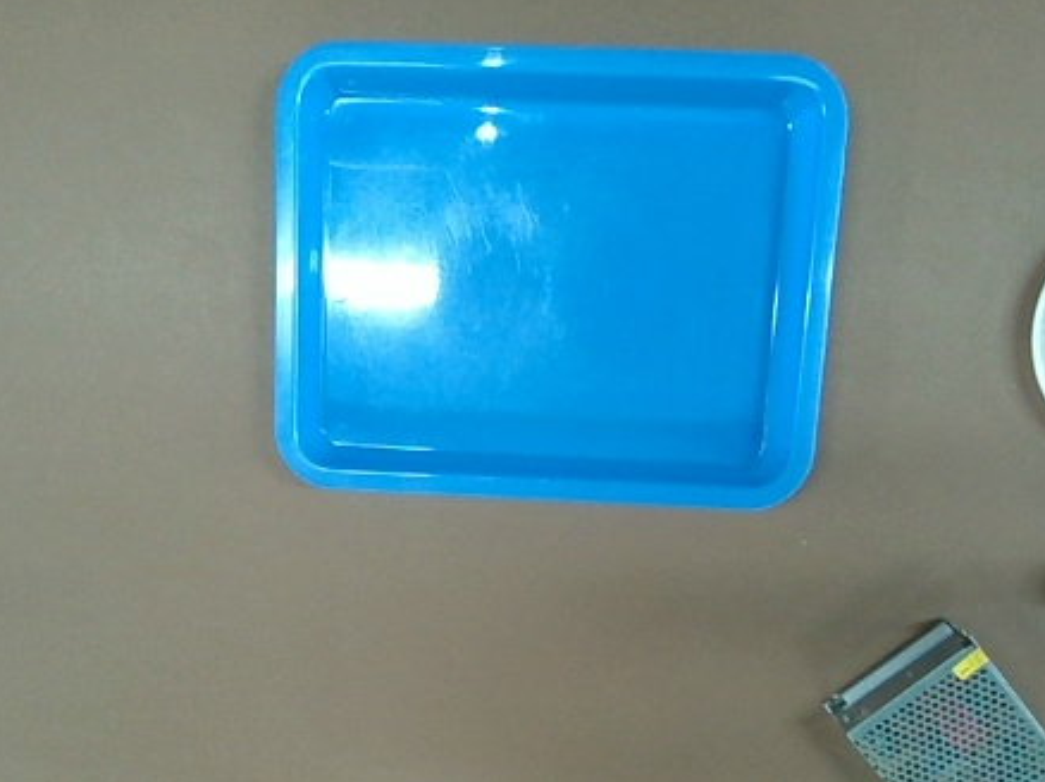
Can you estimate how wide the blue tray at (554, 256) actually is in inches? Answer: 13.1 inches
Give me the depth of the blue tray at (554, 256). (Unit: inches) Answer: 22.7 inches
